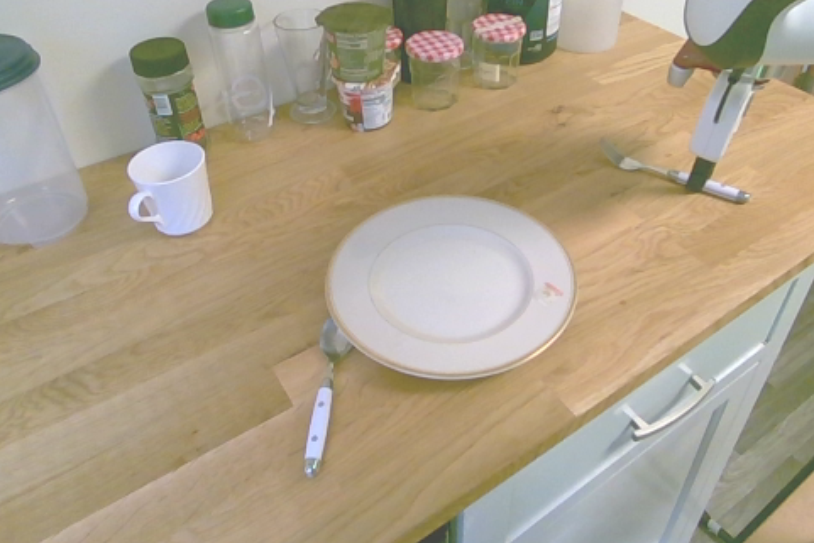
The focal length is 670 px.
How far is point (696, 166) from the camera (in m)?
0.800
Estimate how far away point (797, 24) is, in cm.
54.5
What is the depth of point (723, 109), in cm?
66.5
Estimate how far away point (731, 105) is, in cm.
66.6
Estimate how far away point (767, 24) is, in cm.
53.4
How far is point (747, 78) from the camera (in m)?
0.693
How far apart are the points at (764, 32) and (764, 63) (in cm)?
4.4
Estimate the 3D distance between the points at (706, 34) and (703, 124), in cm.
13.8
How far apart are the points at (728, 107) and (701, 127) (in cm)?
3.3
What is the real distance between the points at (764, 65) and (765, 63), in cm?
0.4
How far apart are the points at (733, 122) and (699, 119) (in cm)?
3.2
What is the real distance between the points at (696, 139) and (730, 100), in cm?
5.2
